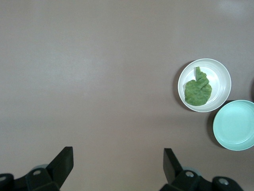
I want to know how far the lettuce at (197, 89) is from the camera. About 571 millimeters.
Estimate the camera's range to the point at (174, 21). Somewhere near 564 millimeters.
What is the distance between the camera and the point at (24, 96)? I'd say 593 millimeters.
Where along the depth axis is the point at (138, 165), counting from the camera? That's 621 millimeters.
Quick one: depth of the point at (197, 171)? It's 624 millimeters away.
